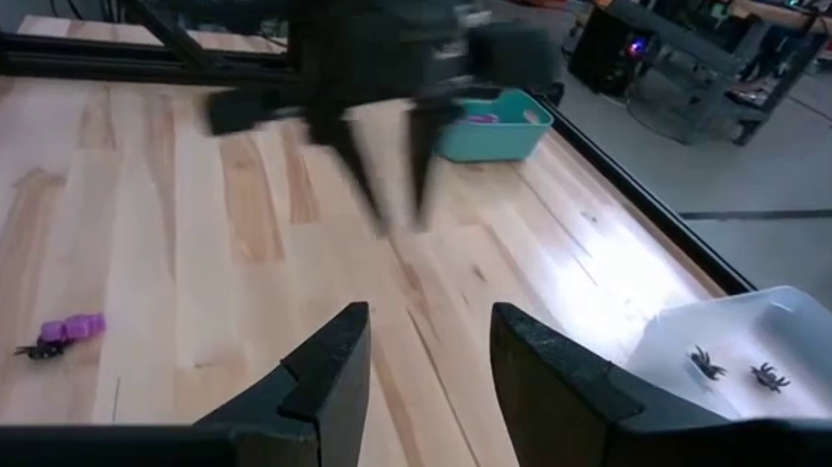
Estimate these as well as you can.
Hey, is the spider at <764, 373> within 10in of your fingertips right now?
No
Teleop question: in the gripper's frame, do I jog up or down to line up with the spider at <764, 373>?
Down
